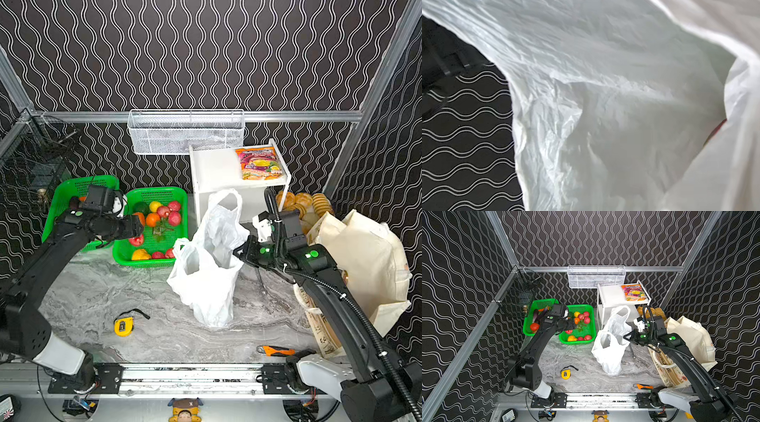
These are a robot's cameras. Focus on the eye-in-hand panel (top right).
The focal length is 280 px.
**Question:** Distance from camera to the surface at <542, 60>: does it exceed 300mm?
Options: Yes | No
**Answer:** No

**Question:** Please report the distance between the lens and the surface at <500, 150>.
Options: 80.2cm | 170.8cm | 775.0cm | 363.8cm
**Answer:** 80.2cm

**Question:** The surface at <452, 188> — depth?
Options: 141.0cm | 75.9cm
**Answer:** 75.9cm

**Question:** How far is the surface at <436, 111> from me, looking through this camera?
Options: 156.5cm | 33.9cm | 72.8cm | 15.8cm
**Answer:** 72.8cm

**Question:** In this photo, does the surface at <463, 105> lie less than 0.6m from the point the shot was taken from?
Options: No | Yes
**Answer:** No

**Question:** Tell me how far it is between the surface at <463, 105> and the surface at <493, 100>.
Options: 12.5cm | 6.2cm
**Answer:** 6.2cm

